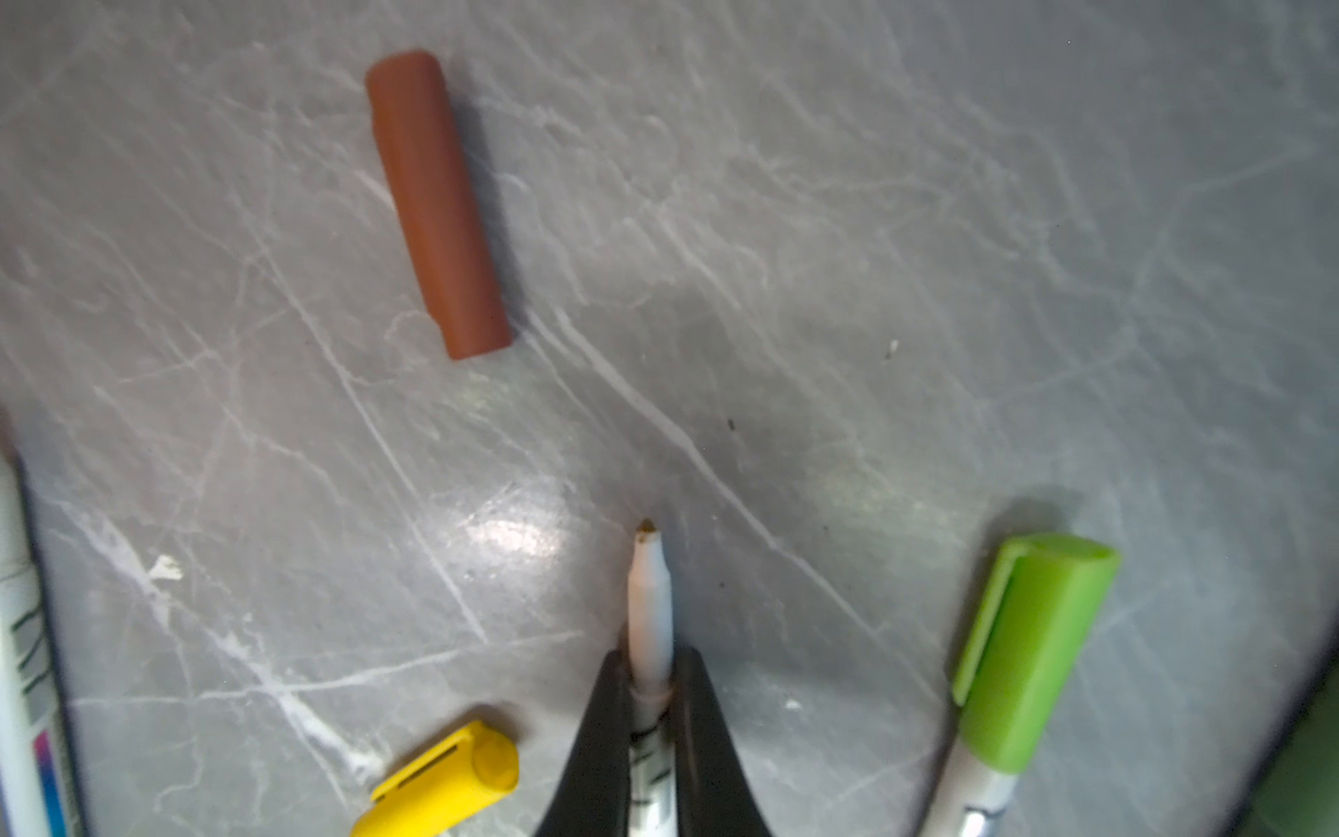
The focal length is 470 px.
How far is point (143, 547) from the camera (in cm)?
10.0
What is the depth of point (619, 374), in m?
0.085
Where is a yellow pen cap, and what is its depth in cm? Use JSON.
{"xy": [467, 771], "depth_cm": 9.3}
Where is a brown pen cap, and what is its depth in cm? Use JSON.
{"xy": [415, 134], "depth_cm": 7.0}
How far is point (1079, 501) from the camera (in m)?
0.084
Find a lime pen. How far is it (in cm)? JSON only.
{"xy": [1053, 573], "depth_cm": 7.8}
